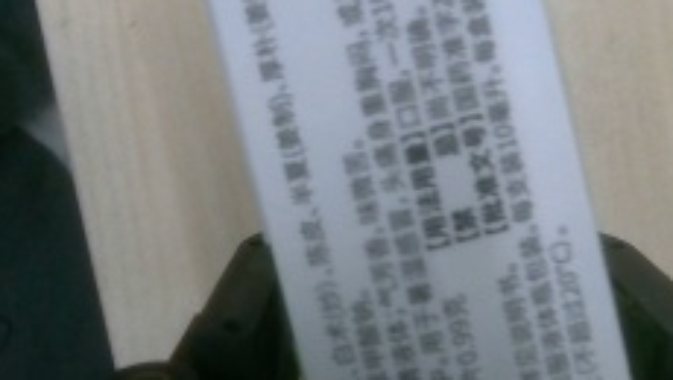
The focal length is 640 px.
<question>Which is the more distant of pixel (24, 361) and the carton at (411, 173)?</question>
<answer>pixel (24, 361)</answer>
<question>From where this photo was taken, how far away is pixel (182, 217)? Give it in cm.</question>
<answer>14.8 centimetres</answer>
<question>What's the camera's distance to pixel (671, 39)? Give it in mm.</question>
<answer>140 millimetres</answer>
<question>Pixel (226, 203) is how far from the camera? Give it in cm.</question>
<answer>14.7 centimetres</answer>
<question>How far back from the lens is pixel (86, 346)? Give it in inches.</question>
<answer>9.4 inches</answer>
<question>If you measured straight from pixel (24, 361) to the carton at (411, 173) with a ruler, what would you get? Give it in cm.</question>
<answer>22.1 centimetres</answer>
